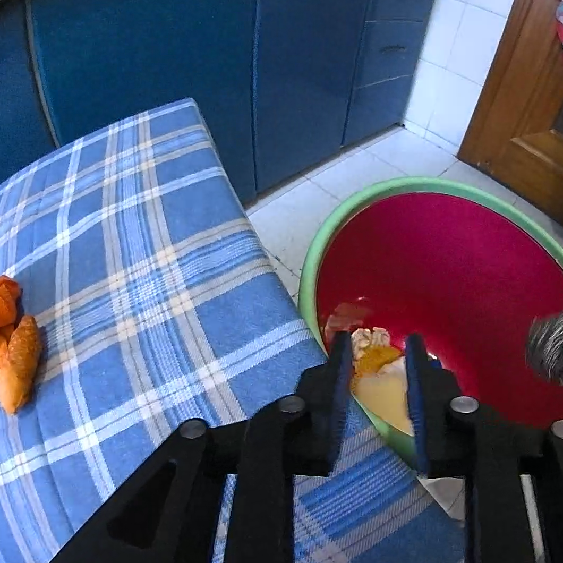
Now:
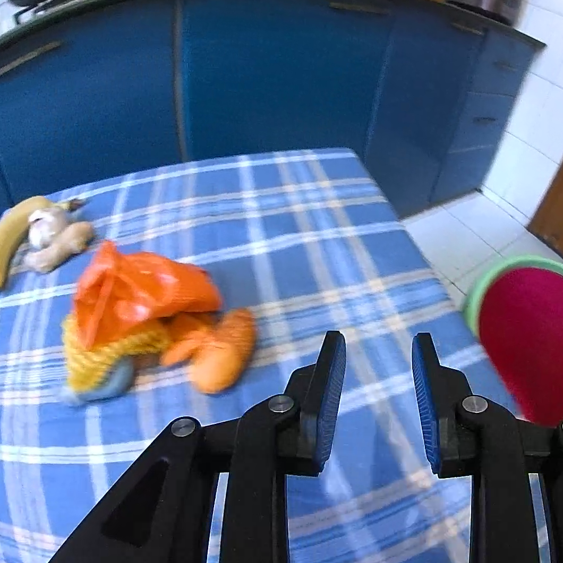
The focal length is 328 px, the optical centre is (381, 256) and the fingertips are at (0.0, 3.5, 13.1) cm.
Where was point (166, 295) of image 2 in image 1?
out of view
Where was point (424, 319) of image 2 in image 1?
[220, 291]
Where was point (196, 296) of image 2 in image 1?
out of view
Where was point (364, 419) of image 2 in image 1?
[141, 441]
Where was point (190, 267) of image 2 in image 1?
out of view
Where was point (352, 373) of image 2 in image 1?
[125, 379]
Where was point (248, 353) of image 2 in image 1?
[27, 369]
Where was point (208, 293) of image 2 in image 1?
out of view
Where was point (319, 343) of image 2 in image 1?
[95, 344]
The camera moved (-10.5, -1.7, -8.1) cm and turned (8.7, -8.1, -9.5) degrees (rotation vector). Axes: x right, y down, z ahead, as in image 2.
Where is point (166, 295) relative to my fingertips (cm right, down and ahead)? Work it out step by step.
Match in image 1: out of view, so can't triangulate
Depth by eye: about 16.2 cm
Right of the camera: about -12.6 cm
Down from the camera: about 2.3 cm
Offset = (right, down, depth) - fingertips = (-12.6, 2.3, 16.2) - (0.0, 3.5, 13.1) = (-12.6, -1.2, 3.1) cm
Between the fingers? no
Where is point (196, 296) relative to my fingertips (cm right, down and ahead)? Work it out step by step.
Match in image 1: out of view, so can't triangulate
Depth by eye: about 18.1 cm
Right of the camera: about -11.5 cm
Down from the camera: about 2.5 cm
Offset = (right, down, depth) - fingertips = (-11.5, 2.5, 18.1) - (0.0, 3.5, 13.1) = (-11.5, -1.0, 5.0) cm
Between the fingers? no
